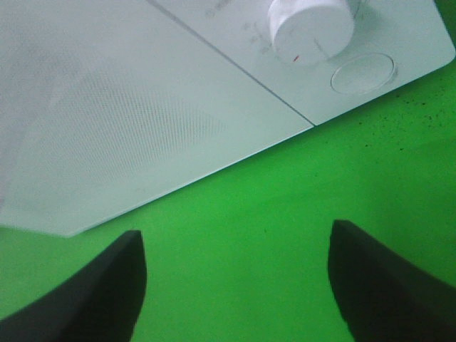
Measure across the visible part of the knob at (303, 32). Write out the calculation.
True size: about 3.5 cm
Edges: (270, 32), (353, 32)
Size in pixels = 353 - 270 = 83 px
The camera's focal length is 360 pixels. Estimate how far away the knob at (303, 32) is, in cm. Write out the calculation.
Depth = focal length * true size / size in pixels = 360 * 3.5 / 83 = 15.2 cm
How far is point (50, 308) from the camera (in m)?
0.07
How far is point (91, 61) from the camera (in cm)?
18.0
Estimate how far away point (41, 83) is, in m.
0.19
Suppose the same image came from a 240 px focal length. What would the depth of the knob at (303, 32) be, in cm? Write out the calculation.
Depth = focal length * true size / size in pixels = 240 * 3.5 / 83 = 10.1 cm
